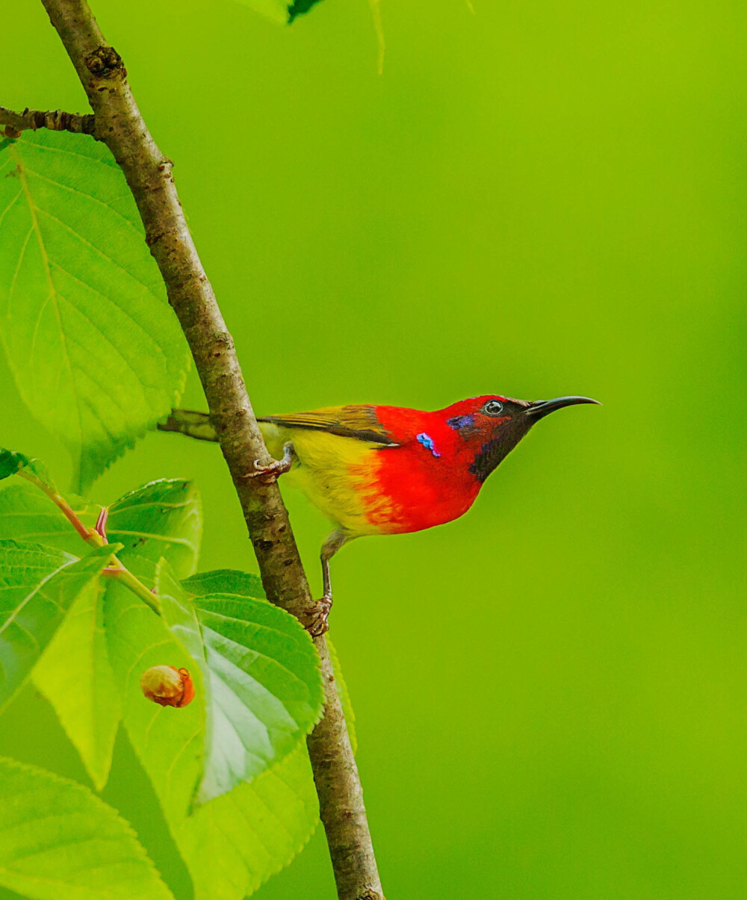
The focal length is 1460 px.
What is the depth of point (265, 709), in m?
0.248
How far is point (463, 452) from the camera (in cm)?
39.6
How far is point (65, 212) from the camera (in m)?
0.307
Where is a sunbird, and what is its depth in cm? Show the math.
Location: (388, 464)
Opposite edges: (165, 427), (597, 402)
Size in pixels = sqrt((597 - 165)^2 + (427 - 402)^2) = 433 px
Real size ≈ 11.8 cm
Depth = focal length * real size / size in pixels = 1460 * 11.8 / 433 = 39.8 cm
